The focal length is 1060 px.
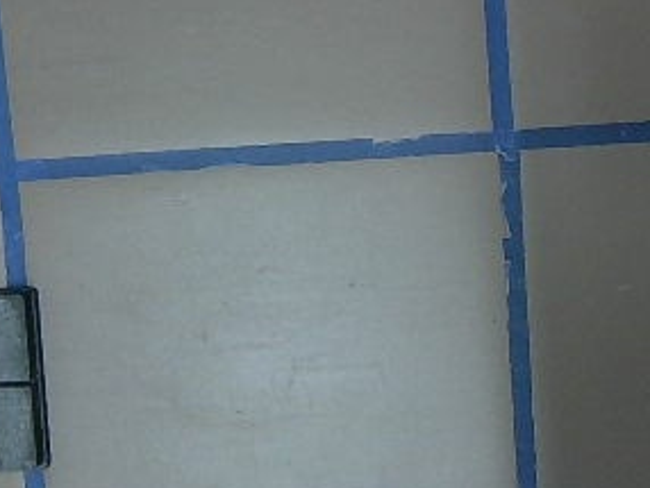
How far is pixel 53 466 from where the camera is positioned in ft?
1.850

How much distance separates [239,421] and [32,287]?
0.121 m

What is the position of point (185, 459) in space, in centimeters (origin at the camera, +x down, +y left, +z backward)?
(10.7, 6.9, -55.3)

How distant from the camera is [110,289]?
0.543 metres

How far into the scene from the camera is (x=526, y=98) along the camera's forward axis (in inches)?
19.56

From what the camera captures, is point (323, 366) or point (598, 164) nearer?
point (598, 164)

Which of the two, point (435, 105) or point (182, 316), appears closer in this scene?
point (435, 105)

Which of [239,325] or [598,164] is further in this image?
[239,325]

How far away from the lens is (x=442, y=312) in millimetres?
522

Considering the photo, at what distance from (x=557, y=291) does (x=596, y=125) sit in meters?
0.083

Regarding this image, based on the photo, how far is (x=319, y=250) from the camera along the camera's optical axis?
20.66 inches

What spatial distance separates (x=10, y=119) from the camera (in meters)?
0.534

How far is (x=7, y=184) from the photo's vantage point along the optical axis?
54.0cm

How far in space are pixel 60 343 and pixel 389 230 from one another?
0.174 meters

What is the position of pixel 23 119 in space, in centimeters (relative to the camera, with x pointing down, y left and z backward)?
(-6.1, 14.5, -53.3)

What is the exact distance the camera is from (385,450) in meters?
0.539

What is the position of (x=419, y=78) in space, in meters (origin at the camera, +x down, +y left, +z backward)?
(-0.079, -0.045, -0.503)

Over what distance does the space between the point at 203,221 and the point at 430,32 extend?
0.144 m

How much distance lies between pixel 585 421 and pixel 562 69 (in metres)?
0.174

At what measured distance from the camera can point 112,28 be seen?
51.9 cm

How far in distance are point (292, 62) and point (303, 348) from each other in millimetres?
141
